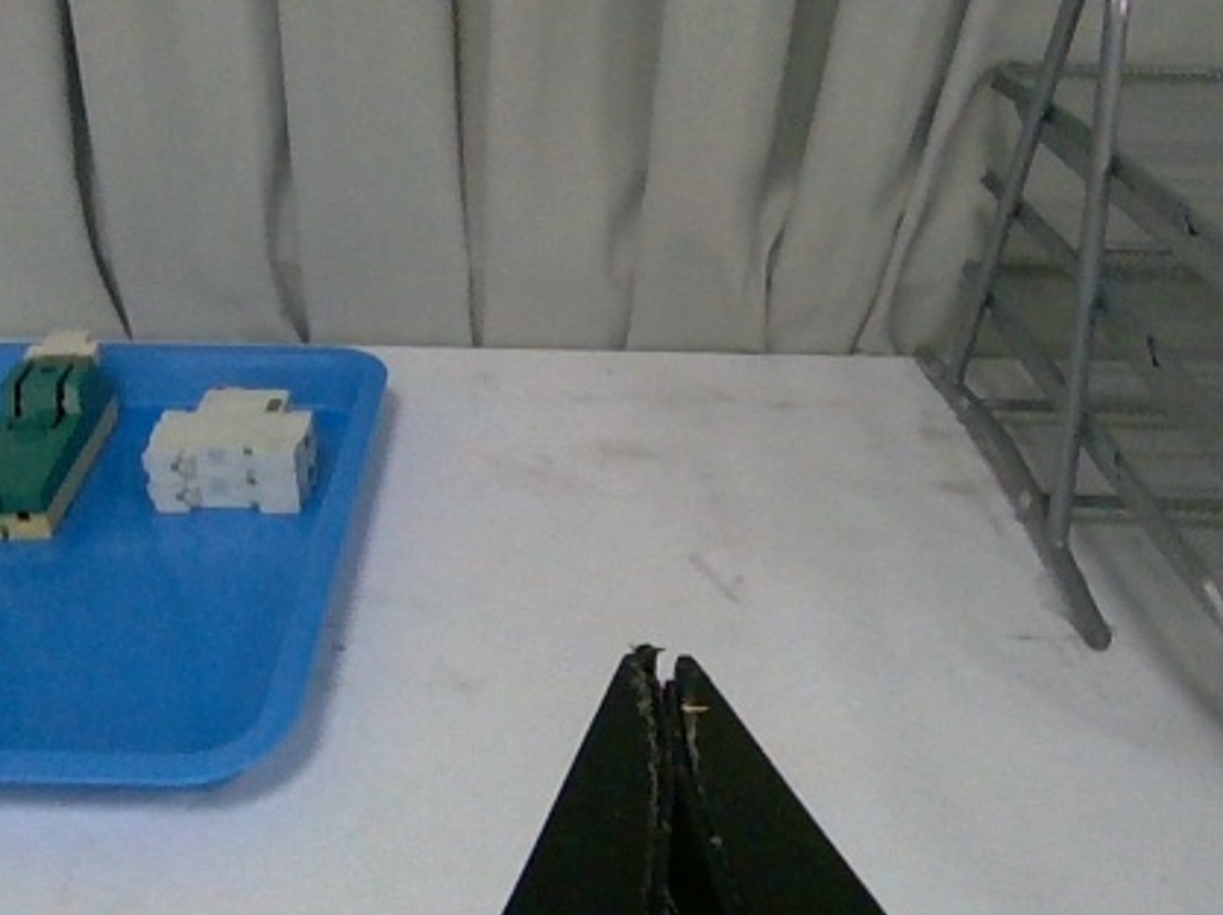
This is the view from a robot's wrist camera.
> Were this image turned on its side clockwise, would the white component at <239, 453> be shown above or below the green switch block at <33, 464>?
below
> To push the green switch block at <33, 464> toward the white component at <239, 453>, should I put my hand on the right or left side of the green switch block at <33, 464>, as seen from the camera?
left
